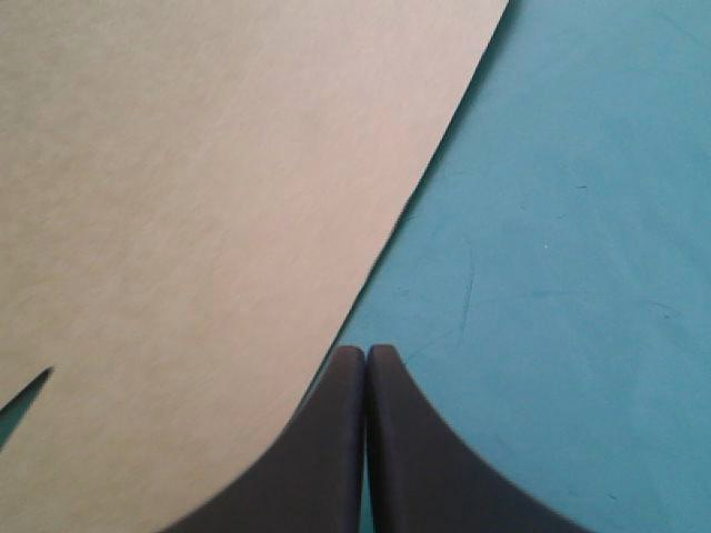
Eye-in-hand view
Prompt: Looking at this photo, what's the depth of pixel (551, 232)?
A. 43.3 cm
B. 82.3 cm
C. 12.0 cm
D. 22.8 cm
Response: D.

Prompt: Estimate the camera's range to pixel (313, 340).
A. 22.2 cm
B. 102.7 cm
C. 47.8 cm
D. 220.6 cm
Response: A.

Prompt: How far is pixel (112, 172) from me, looking through this camera?
A. 26.1 cm
B. 50.8 cm
C. 99.0 cm
D. 192.8 cm
Response: A.

Prompt: does pixel (642, 177) exceed 10 cm in distance from the camera
A. Yes
B. No
Response: A.

Prompt: Estimate depth: pixel (61, 331).
A. 61.1 cm
B. 99.3 cm
C. 23.2 cm
D. 37.7 cm
Response: C.

Prompt: what is distance of pixel (586, 100) to the camera
A. 35.2 cm
B. 17.9 cm
C. 12.7 cm
D. 25.1 cm
Response: D.

